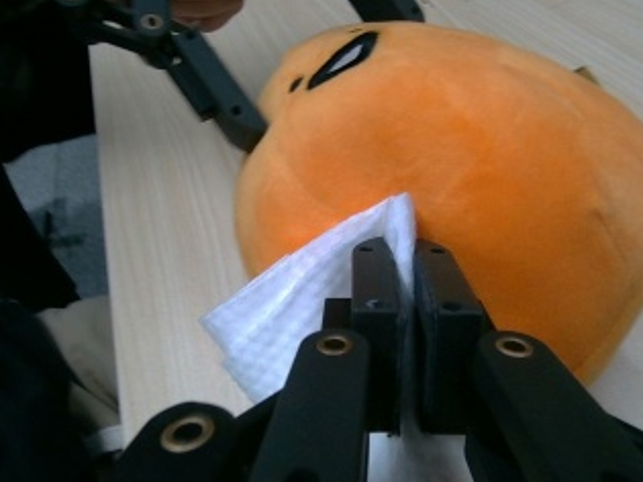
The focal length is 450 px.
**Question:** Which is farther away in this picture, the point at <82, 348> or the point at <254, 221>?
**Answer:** The point at <82, 348>.

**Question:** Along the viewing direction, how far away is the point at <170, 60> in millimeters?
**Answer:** 148 mm.

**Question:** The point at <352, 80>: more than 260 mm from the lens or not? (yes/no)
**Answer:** No.

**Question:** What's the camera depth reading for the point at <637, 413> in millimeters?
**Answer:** 139 mm.

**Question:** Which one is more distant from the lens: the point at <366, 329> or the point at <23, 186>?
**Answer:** The point at <23, 186>.

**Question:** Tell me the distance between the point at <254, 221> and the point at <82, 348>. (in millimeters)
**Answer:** 234 mm.

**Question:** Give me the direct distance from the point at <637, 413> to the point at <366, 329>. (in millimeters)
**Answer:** 125 mm.

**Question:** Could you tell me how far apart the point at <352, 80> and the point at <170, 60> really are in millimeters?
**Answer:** 67 mm.

